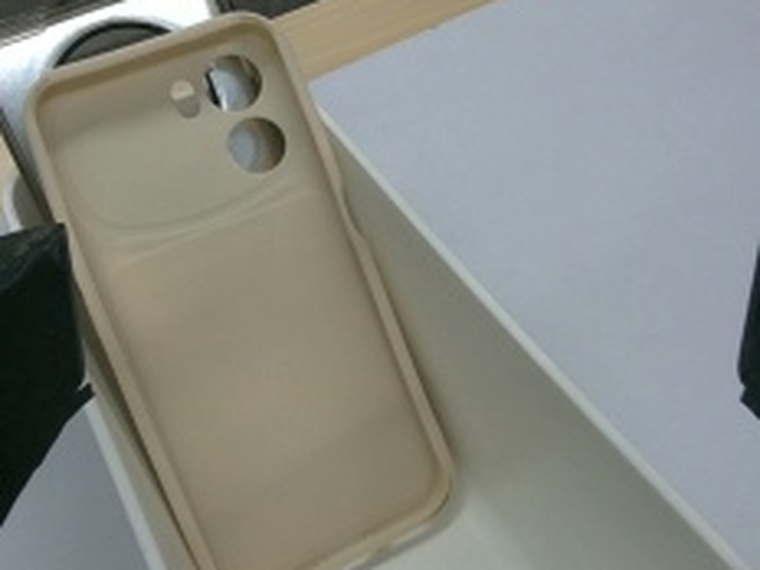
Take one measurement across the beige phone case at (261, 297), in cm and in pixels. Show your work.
Actual size ~ 8.2 cm
Endpoints: (105, 358), (367, 256)
Size in the image = sqrt((367 - 105)**2 + (358 - 256)**2) = 281 px
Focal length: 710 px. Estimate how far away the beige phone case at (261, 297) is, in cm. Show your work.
Depth = focal length * actual size / size in the image = 710 * 8.2 / 281 = 20.7 cm
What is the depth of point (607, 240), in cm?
30.9
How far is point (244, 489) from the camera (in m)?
0.212
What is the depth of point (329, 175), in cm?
22.1
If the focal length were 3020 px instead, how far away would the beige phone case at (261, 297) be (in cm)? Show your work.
Depth = focal length * actual size / size in the image = 3020 * 8.2 / 281 = 88.1 cm
